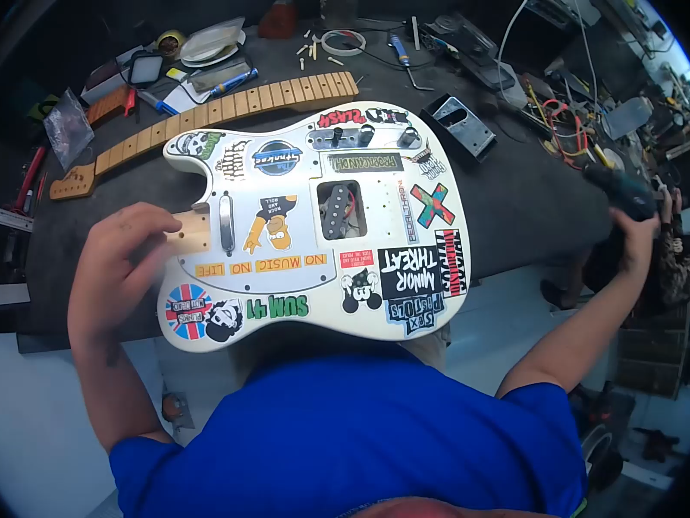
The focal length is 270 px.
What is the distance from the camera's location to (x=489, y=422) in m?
0.188

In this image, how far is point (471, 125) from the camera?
0.361m

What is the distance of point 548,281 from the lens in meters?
1.175

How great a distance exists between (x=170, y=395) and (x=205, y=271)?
1184 mm

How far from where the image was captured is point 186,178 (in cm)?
34.5

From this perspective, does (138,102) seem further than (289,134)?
Yes

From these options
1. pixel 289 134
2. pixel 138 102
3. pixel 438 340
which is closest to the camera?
pixel 289 134

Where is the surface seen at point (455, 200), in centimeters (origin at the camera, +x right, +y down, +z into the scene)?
(15.0, -7.8, 33.0)

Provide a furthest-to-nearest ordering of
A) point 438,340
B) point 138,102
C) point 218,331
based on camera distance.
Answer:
point 438,340
point 138,102
point 218,331

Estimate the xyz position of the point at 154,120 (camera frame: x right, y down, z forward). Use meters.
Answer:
(-0.360, -0.267, 0.355)

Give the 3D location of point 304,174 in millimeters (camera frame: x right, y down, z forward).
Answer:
(-47, -98, 292)

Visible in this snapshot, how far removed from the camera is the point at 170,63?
1.118 ft

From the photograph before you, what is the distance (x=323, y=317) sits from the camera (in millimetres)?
278

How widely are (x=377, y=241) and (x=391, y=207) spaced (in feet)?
0.153

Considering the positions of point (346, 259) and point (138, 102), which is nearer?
point (346, 259)

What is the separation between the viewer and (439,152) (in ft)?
1.104

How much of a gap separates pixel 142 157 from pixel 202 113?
0.123 m

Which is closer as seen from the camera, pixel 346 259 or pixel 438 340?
pixel 346 259

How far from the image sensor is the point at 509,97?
1.304 ft

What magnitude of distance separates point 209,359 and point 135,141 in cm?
94.9

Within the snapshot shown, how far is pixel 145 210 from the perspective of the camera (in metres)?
0.190

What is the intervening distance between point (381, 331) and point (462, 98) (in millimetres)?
455

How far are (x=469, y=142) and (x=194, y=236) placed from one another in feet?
1.407
